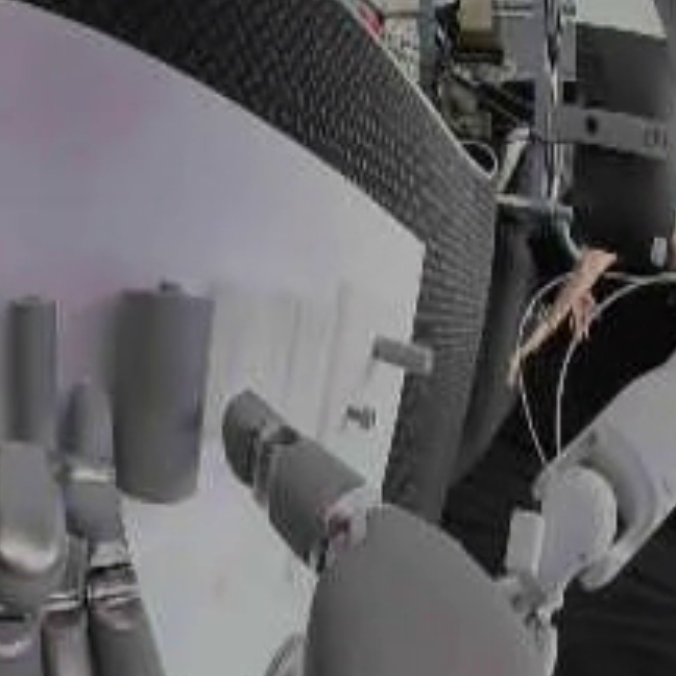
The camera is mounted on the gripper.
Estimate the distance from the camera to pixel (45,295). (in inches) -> Around 4.4 inches.
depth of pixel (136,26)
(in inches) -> Around 5.3 inches.
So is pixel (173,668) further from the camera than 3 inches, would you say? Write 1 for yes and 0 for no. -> 1
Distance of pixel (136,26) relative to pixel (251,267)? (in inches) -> Around 3.9 inches.
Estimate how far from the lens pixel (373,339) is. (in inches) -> Around 12.9 inches.
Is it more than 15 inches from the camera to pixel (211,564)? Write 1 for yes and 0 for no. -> 0
